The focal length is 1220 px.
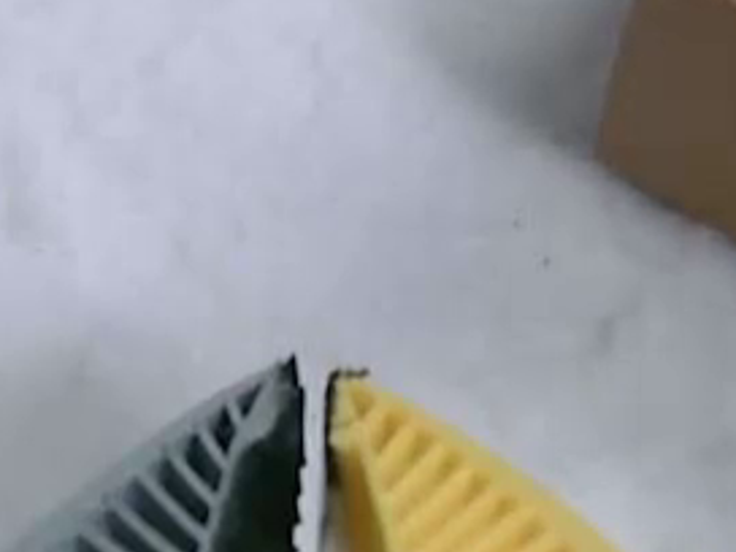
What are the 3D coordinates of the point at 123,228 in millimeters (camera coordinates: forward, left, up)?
(196, 39, 8)

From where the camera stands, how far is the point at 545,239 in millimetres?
191

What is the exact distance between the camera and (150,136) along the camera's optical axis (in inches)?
8.01

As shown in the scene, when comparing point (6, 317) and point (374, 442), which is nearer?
point (374, 442)

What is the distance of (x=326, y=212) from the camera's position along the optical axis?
0.20 meters

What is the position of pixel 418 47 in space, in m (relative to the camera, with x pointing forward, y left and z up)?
(0.207, -0.009, 0.039)

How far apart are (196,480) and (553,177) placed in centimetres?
9.6

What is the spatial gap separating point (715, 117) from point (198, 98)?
0.09 meters

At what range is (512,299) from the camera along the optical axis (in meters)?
0.19

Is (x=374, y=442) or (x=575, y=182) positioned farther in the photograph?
(x=575, y=182)

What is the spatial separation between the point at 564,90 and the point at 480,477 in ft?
0.33

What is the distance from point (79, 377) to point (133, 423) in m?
0.01

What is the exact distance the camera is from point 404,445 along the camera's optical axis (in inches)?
4.98

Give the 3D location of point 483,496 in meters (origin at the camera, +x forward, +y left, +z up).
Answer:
(0.118, -0.011, -0.021)

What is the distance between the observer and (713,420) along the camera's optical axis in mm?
178

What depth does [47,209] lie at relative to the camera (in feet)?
0.65

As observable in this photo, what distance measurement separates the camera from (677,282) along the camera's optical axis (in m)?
0.19

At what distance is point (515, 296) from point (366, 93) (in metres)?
0.04

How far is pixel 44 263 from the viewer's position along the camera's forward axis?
19.5 cm
